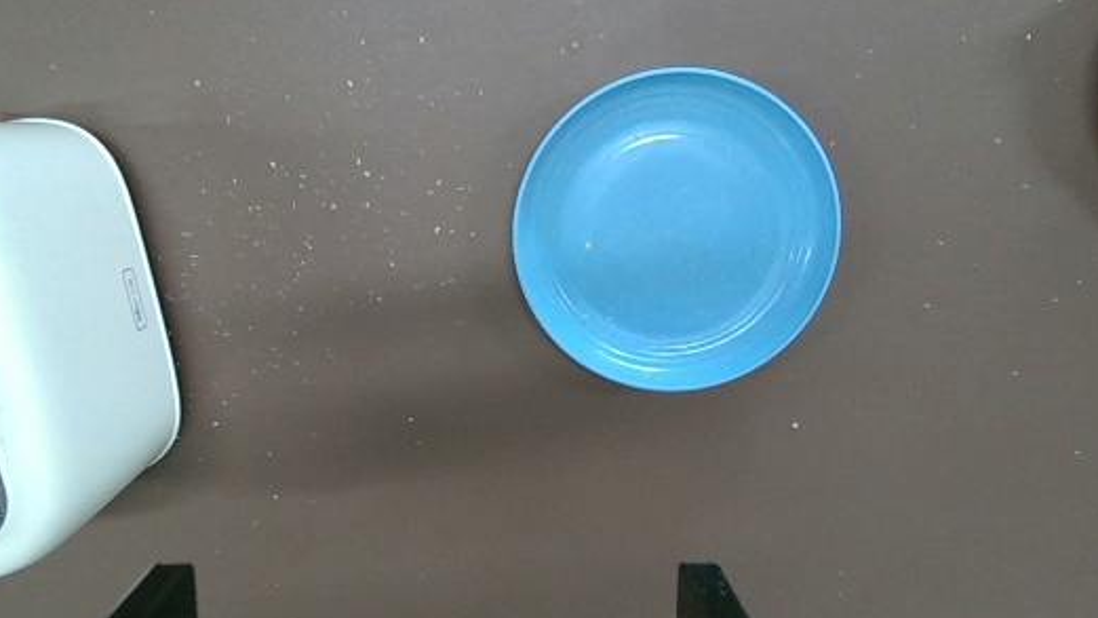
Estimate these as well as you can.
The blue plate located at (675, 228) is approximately 199 mm in width.
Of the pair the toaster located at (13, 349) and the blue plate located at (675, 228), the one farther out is the blue plate.
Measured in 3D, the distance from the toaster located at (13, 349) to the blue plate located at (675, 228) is 368 mm.
